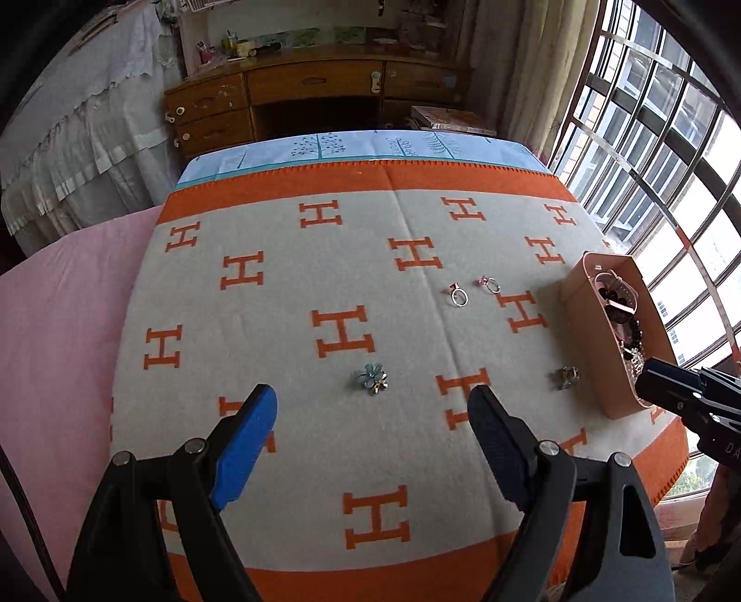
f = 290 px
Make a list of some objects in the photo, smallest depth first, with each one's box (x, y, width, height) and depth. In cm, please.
1. blue flower hair clip: [358, 364, 30, 31]; 20.8 cm
2. wooden desk: [165, 45, 305, 114]; 78.2 cm

